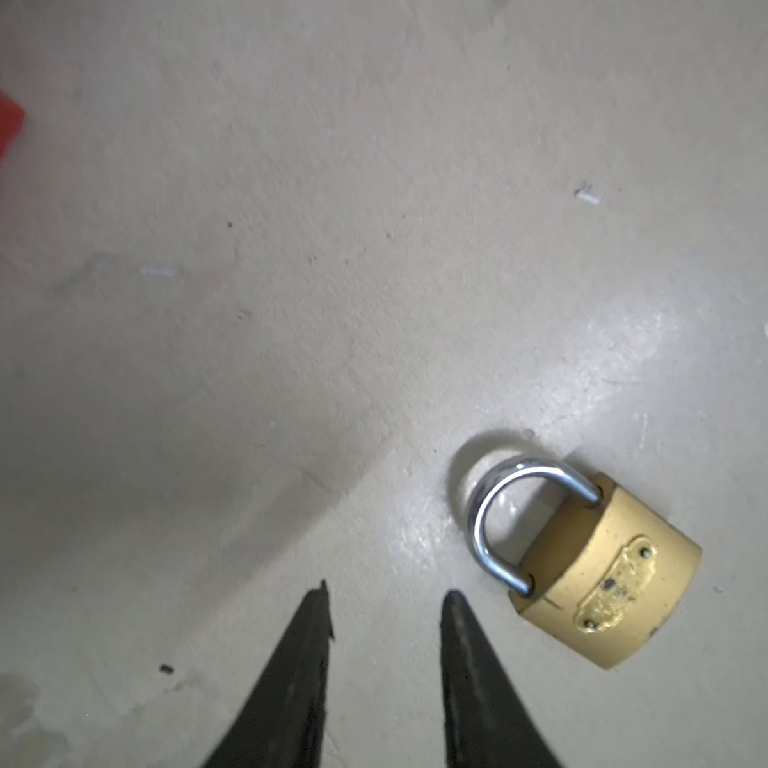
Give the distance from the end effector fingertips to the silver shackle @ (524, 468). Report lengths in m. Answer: 0.062 meters
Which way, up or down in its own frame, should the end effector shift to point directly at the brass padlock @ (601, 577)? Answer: down
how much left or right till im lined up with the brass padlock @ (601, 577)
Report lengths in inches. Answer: right by 2.5 inches
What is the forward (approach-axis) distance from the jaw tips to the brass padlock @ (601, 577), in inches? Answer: 1.0 inches
